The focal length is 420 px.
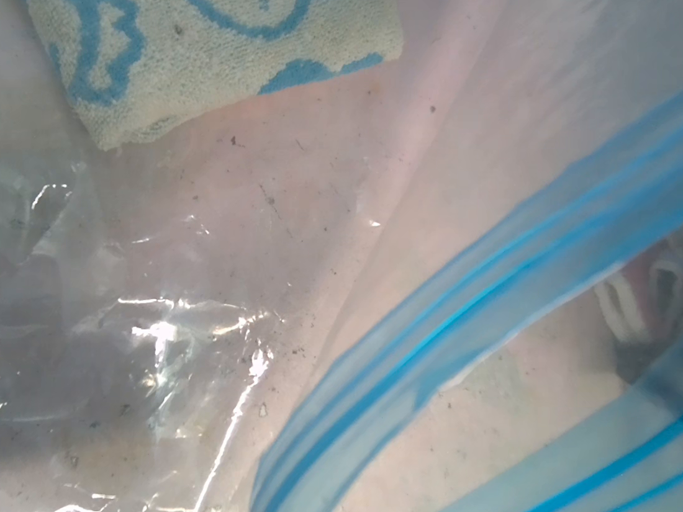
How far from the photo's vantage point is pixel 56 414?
0.119m

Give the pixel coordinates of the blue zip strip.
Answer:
(567,290)

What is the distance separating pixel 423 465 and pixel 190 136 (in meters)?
0.165

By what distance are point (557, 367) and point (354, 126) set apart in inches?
6.13

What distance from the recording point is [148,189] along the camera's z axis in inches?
5.57

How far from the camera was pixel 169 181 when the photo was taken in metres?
0.146

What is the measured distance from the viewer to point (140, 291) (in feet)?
0.450

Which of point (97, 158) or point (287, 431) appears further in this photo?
point (287, 431)

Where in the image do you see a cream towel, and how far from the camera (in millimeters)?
(212, 20), 156 millimeters

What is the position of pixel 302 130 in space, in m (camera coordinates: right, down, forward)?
(-0.018, -0.047, 0.175)

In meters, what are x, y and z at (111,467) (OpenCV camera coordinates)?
(-0.079, 0.069, 0.127)

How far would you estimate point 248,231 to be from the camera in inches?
6.30

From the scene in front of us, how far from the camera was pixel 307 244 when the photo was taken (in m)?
0.173

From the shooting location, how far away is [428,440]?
196 millimetres

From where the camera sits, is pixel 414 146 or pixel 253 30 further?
pixel 414 146

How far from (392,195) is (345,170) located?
0.082 feet

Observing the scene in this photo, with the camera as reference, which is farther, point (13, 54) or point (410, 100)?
point (410, 100)

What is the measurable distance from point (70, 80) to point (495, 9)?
203mm

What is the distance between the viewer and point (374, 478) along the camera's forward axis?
18.0cm
